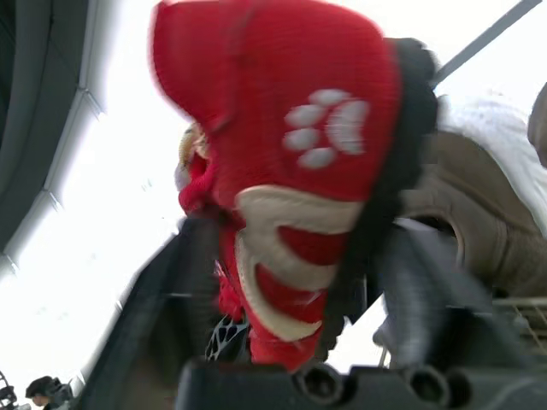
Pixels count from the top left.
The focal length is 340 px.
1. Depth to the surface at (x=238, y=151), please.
3.2 in
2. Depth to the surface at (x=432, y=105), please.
3.1 in
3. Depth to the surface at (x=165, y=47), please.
2.9 in
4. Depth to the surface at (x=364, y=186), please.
3.2 in
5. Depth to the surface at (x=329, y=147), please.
3.0 in
